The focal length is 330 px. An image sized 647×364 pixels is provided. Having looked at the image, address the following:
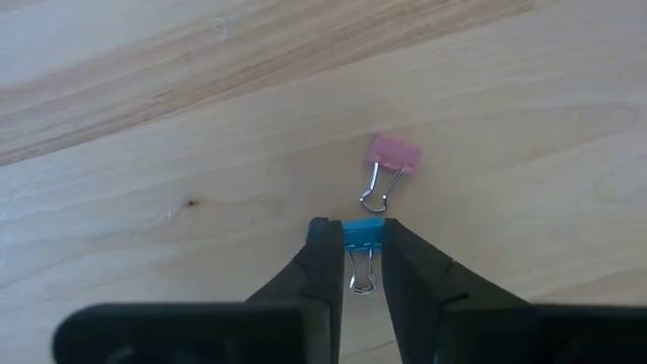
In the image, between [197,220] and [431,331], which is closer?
[431,331]

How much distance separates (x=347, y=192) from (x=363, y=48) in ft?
0.13

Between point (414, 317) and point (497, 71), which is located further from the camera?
point (497, 71)

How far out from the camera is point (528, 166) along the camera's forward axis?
0.09 metres

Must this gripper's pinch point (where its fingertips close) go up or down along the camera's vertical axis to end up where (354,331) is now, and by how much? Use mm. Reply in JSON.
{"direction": "down", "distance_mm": 26}

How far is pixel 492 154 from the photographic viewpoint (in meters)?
0.09

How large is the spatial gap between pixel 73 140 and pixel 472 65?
0.376ft

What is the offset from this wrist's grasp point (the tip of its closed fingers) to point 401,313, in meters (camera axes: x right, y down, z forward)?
(0.008, 0.013, -0.031)

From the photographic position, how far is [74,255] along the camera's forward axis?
0.10 m

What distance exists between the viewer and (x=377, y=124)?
0.09 m

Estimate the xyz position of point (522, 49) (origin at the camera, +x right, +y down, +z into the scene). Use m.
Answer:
(0.055, -0.037, 0.091)

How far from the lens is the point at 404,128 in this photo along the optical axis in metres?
0.09

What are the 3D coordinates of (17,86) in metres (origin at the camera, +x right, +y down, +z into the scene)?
(-0.085, -0.027, 0.091)

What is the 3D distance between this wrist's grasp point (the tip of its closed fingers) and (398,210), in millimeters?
21

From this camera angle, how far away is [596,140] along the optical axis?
3.68 inches

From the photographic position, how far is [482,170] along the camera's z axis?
9.4 cm

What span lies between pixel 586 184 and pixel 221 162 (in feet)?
0.35

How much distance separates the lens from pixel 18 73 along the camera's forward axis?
0.297ft

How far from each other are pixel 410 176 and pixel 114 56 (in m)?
0.09

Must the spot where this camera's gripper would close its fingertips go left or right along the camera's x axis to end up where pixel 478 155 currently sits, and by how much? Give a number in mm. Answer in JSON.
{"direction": "right", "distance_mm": 33}

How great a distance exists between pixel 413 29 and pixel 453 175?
0.04 metres

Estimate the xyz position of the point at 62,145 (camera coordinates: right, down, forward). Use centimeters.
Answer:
(-7.5, -1.1, 9.3)

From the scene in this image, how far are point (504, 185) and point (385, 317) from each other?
0.05 m

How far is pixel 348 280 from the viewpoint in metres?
0.10
